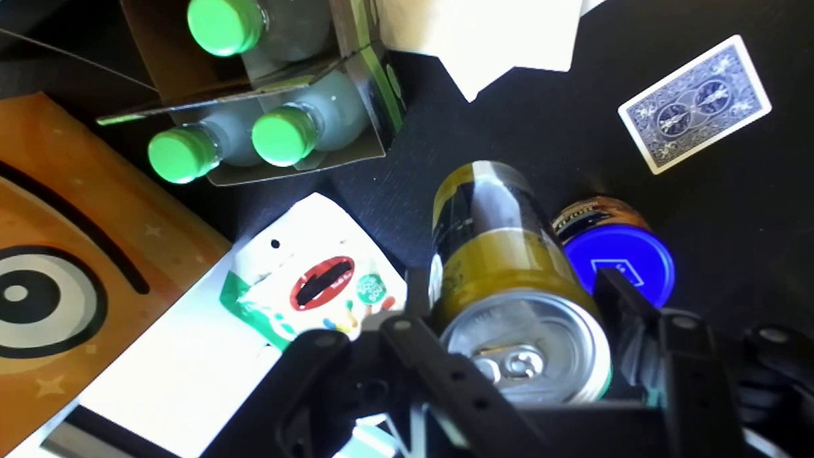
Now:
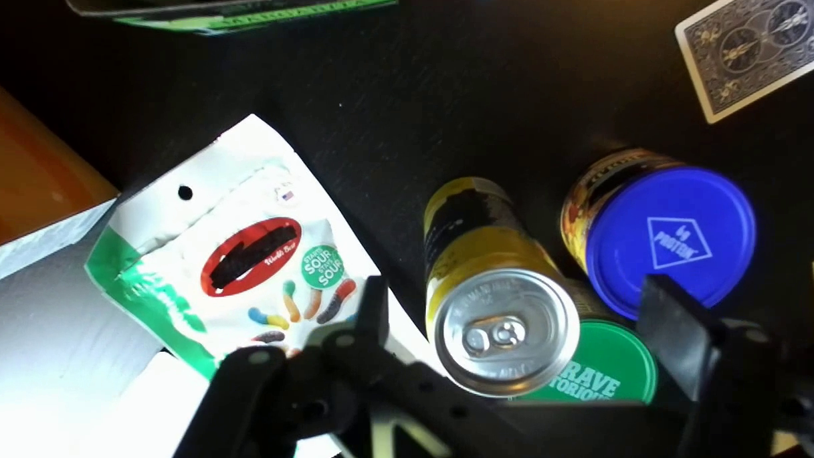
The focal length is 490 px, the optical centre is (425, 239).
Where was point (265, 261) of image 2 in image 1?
[332, 286]
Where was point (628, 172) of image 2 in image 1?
[579, 225]
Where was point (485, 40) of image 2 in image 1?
[474, 127]
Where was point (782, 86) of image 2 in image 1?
[712, 143]
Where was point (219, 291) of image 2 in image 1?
[302, 307]
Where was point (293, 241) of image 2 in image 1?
[349, 271]
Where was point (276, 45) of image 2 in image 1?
hidden
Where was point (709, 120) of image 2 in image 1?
[654, 171]
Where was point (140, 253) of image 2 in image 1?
[249, 285]
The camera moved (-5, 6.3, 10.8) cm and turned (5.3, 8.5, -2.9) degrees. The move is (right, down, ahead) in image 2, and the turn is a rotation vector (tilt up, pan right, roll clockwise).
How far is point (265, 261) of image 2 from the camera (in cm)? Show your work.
Match in image 1: (332, 286)
Lens distortion: small
Without the rotation = (332, 286) rotated by (-5.3, -8.5, 2.9) degrees = (248, 328)
Parallax in y = 328 − 261 = 67 px
Pixels from centre = 328 − 239 = 89 px
Depth = (focal length × move down − pixels from centre × move ahead) ÷ parallax = (490 × 6.3 − 89 × 10.8) ÷ 67 = (3087 − 961.2) ÷ 67 = 2125.8 ÷ 67 = 31.7 cm
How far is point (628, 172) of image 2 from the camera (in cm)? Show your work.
Match in image 1: (579, 225)
Lens distortion: small
Without the rotation = (579, 225) rotated by (-5.3, -8.5, 2.9) degrees = (502, 276)
Parallax in x = 502 − 628 = -126 px
Pixels from centre = 502 − 425 = 77 px
Depth = (focal length × move right − pixels from centre × move ahead) ÷ parallax = (490 × (-5) − 77 × 10.8) ÷ (-126) = (-2450 − 831.6) ÷ (-126) = -3281.6 ÷ (-126) = 26.0 cm
